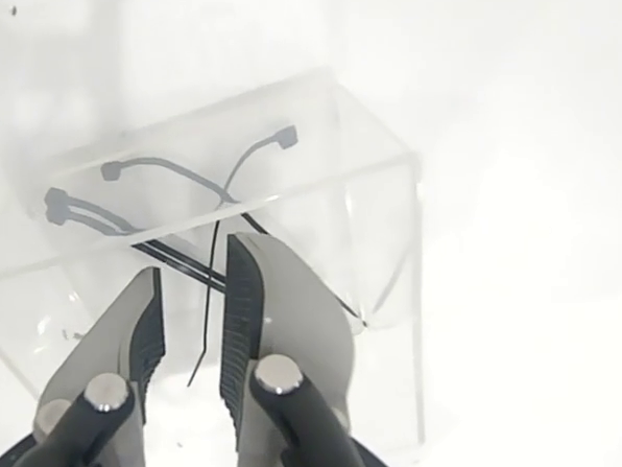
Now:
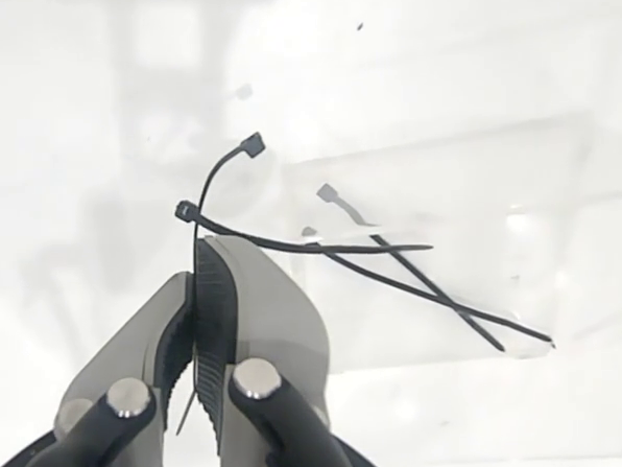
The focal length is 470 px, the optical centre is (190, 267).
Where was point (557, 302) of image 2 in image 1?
[357, 287]
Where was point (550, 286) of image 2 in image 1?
[348, 267]
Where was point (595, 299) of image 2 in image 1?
[398, 273]
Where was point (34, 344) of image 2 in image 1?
out of view
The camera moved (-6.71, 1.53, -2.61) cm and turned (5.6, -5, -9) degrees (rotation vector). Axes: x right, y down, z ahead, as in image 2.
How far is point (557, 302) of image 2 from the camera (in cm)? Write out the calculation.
In image 1: (357, 287)
Lens distortion: small
With the camera's turn undone = (357, 287) rotated by (-5.6, 5, 9) degrees = (398, 365)
Shift in x = 398 - 557 = -159 px
Pixels from centre = 398 - 190 = 208 px
Depth = (focal length * move right - pixels from centre * move ahead) / shift = (470 * (-6.71) - 208 * (-2.61)) / (-159) = (-3153.7 - (-542.88)) / (-159) = -2610.82 / (-159) = 16.4 cm
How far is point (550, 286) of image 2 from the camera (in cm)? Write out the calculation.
In image 1: (348, 267)
Lens distortion: small
With the camera's turn undone = (348, 267) rotated by (-5.6, 5, 9) degrees = (391, 343)
Shift in x = 391 - 550 = -159 px
Pixels from centre = 391 - 190 = 201 px
Depth = (focal length * move right - pixels from centre * move ahead) / shift = (470 * (-6.71) - 201 * (-2.61)) / (-159) = (-3153.7 - (-524.61)) / (-159) = -2629.09 / (-159) = 16.5 cm
